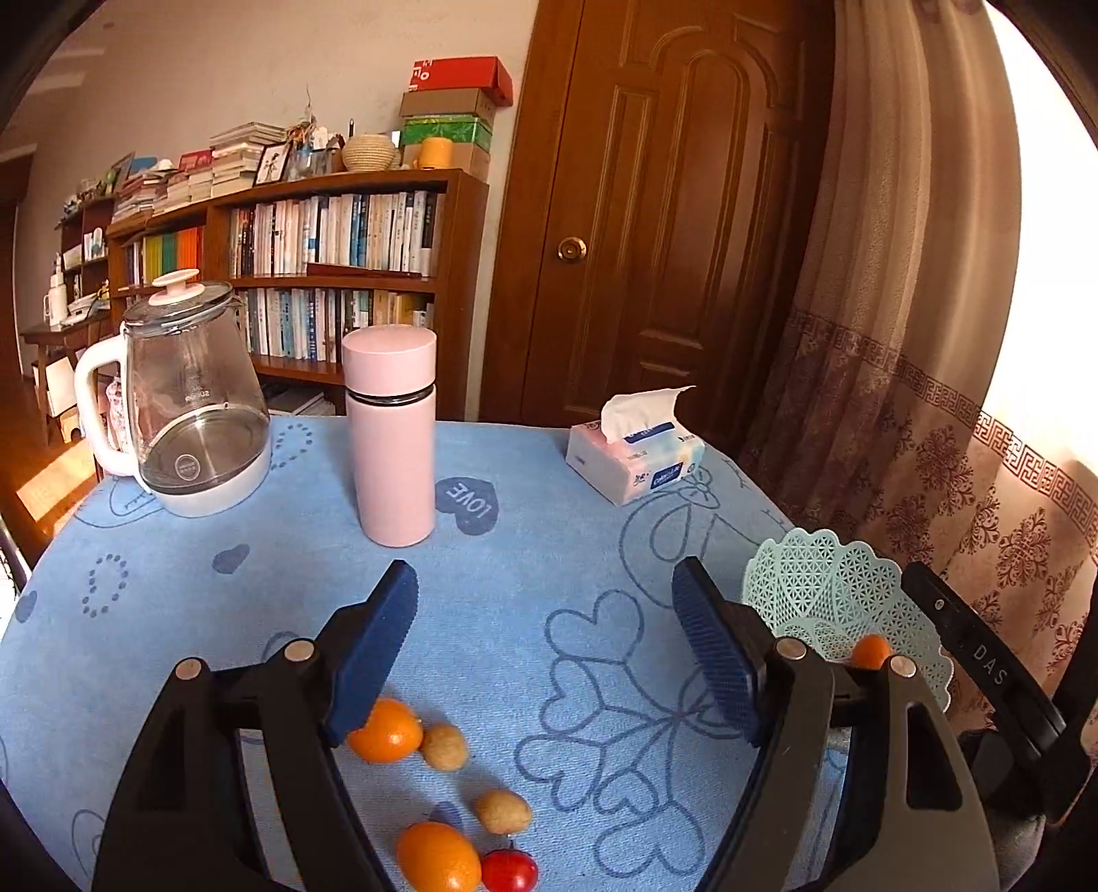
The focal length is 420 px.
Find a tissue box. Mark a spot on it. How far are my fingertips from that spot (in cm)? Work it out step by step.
Where the fingertips would meet: pixel (544, 562), depth ≈ 13.1 cm
Tissue box: pixel (642, 462), depth ≈ 39.9 cm
Ahead = object depth − fingertip depth = 39.9 − 13.1 = 26.8 cm
Right of the fingertips ≈ 9.4 cm
Down from the fingertips ≈ -2.5 cm
Distance = √(ahead² + right² + down²) = √(26.8² + 9.4² + (-2.5)²) = 28.5 cm
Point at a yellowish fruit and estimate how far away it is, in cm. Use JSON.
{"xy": [444, 748], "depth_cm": 17.2}
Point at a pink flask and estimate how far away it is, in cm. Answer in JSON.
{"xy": [386, 360], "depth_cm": 23.9}
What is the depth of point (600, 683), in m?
0.241
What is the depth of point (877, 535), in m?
0.714
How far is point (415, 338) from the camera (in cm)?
26.2
